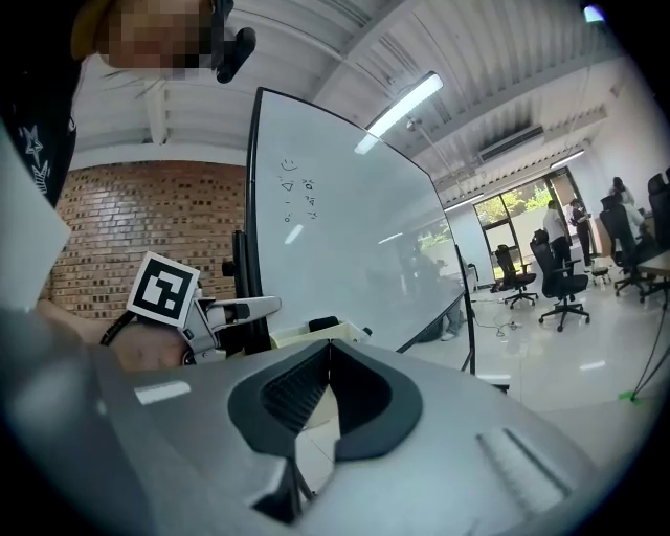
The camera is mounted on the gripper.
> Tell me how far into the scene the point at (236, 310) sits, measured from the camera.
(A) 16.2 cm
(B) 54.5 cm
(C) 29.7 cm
(A) 16.2 cm
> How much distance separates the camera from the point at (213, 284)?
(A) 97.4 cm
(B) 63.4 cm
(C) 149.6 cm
(A) 97.4 cm
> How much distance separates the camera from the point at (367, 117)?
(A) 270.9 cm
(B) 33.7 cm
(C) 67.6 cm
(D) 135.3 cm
(D) 135.3 cm
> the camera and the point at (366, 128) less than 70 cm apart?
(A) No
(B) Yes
(A) No
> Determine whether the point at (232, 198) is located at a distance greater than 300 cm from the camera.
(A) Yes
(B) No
(B) No
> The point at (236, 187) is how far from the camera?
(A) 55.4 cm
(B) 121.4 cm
(B) 121.4 cm
